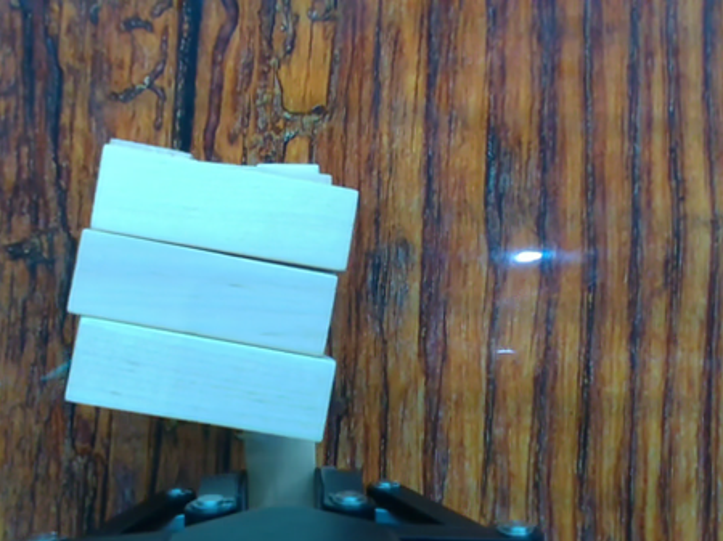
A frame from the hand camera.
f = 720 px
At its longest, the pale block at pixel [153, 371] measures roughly 8 centimetres.
